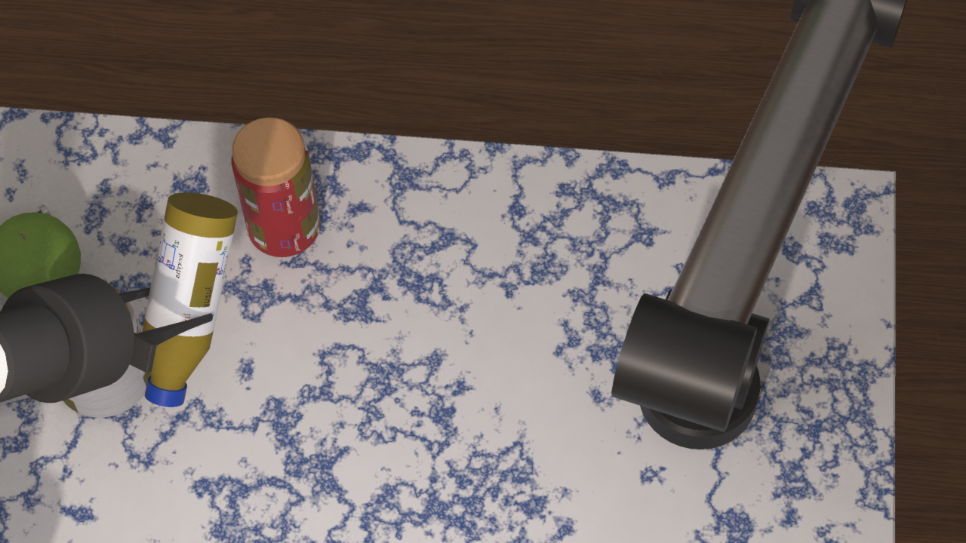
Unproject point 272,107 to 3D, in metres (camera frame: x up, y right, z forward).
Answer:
(0.208, -0.267, 2.638)

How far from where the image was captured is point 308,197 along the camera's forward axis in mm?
1757

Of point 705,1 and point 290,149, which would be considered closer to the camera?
point 290,149

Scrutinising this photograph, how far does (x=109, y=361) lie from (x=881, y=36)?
2.127 ft

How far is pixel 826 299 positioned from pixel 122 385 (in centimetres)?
60.1

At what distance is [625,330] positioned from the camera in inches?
70.24

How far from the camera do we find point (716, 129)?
261.4cm

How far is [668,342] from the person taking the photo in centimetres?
142.3

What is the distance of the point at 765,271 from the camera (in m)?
1.486

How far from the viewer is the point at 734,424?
170.7cm

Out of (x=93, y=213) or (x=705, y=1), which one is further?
(x=705, y=1)

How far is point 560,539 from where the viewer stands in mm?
1698

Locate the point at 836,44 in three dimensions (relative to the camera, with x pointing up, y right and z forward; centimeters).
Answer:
(17.2, 26.7, 157.7)

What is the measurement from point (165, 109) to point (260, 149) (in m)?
0.959

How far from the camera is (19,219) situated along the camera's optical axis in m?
1.764

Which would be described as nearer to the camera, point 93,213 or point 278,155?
point 278,155

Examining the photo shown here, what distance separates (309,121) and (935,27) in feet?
2.665
